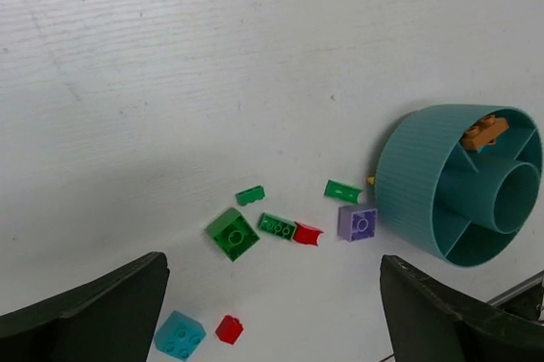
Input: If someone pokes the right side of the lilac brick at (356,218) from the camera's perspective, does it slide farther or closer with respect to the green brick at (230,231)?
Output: Closer.
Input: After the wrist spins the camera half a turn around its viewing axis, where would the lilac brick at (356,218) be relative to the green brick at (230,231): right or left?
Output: Left.
